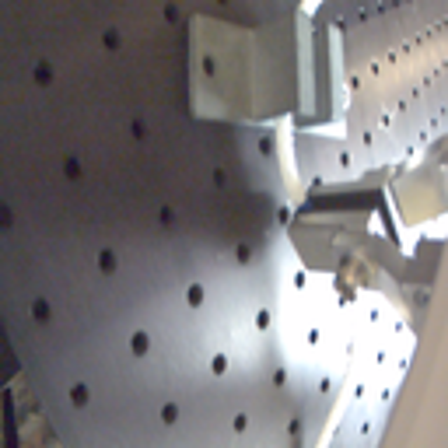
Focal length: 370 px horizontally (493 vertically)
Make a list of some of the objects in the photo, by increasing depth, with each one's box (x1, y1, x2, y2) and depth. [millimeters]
1. perforated metal board: [0, 0, 448, 448]; 123 mm
2. white metal bracket: [189, 10, 343, 130]; 128 mm

